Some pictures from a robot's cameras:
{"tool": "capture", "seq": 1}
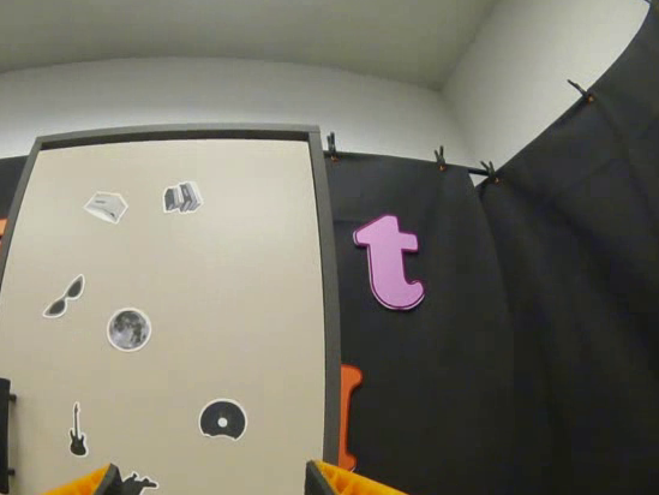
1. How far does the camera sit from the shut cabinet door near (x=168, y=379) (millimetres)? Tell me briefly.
Depth: 298 millimeters.
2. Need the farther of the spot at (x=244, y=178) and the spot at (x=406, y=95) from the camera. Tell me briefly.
The more distant is the spot at (x=406, y=95).
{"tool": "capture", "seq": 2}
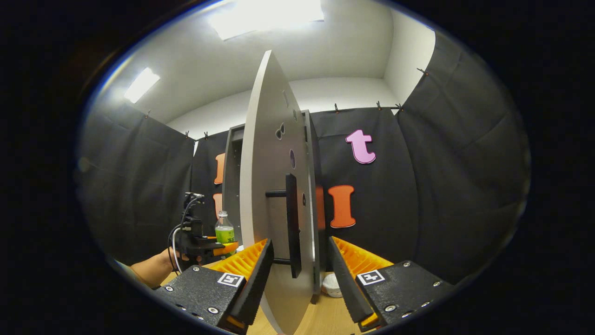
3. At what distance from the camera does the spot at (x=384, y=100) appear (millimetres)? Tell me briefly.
Roughly 1322 millimeters.
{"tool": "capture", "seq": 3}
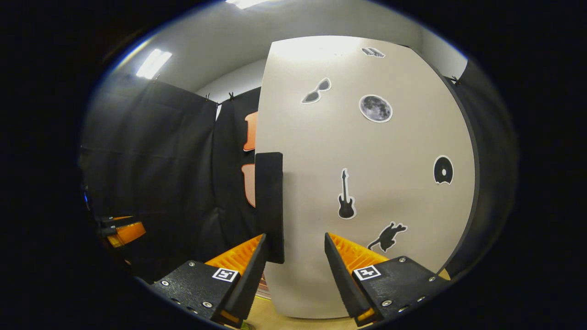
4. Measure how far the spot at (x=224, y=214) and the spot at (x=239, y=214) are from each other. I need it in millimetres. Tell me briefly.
129 millimeters
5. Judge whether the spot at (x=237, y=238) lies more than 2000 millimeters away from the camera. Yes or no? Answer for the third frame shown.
no
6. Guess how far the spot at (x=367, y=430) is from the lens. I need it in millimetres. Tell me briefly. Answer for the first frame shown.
It's about 695 millimeters away.
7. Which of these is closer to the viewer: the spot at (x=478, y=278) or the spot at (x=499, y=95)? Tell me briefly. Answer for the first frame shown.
That's the spot at (x=478, y=278).
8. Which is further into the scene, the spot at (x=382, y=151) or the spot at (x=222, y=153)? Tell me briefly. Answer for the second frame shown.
It's the spot at (x=222, y=153).
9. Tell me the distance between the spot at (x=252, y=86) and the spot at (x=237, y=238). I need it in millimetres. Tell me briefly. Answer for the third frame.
Roughly 1864 millimeters in a straight line.
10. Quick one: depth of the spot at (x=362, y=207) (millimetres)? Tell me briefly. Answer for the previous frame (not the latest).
It's 720 millimeters away.
